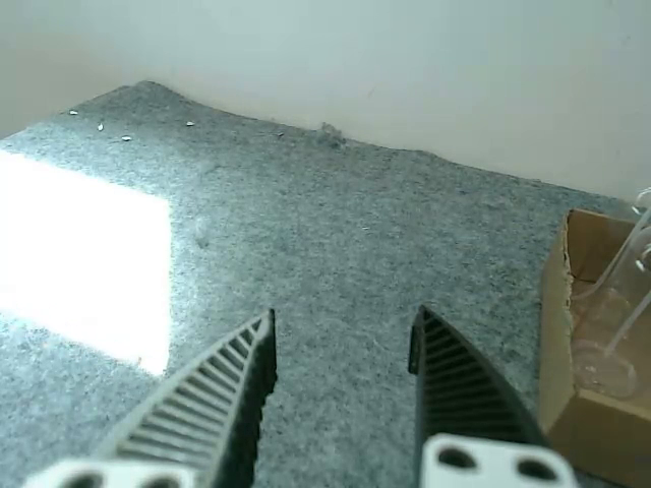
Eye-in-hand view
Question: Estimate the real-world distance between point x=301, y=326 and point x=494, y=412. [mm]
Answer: Going straight from point x=301, y=326 to point x=494, y=412 covers 210 millimeters.

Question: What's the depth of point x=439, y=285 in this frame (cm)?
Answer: In camera coordinates, point x=439, y=285 has a depth of 32.6 centimeters.

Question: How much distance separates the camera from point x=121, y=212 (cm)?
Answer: The camera is separated from point x=121, y=212 by 37.8 centimeters.

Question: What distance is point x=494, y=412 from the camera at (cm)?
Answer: From the lens, point x=494, y=412 is about 8.6 centimeters away.

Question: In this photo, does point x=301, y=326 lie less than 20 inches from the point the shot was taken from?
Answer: yep

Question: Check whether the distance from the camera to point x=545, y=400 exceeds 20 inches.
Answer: nope

